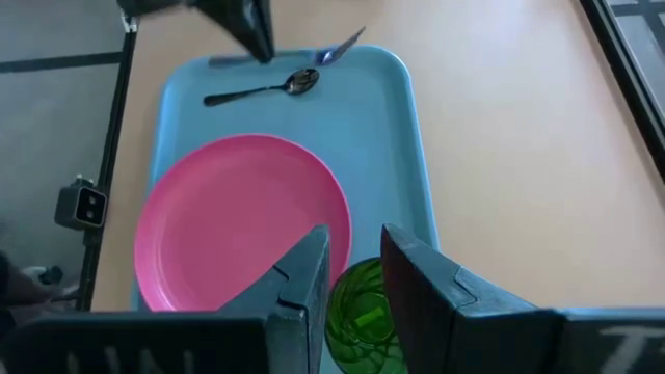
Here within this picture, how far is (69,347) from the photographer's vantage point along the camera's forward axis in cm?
3.4

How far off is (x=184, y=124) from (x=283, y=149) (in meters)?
0.160

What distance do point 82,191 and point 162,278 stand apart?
0.148 meters

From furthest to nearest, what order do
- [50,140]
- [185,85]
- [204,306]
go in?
1. [50,140]
2. [185,85]
3. [204,306]

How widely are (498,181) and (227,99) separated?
0.391 metres

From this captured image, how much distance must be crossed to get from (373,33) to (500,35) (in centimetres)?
19.8

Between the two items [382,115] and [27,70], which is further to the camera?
[27,70]

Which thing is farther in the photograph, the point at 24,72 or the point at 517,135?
the point at 24,72

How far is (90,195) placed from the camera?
1.358 feet

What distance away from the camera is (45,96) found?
1.489m

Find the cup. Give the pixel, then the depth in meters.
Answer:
[363, 311], 0.369 meters

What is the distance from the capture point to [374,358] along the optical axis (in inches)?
13.72

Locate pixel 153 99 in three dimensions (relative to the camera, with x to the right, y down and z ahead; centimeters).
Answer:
(-26.3, -13.1, 50.1)

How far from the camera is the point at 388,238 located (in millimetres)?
97

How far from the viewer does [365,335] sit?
1.187ft

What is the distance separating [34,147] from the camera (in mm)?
1391

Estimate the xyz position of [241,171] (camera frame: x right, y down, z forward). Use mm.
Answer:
(-114, -20, 439)

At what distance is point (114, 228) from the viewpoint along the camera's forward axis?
0.429 m
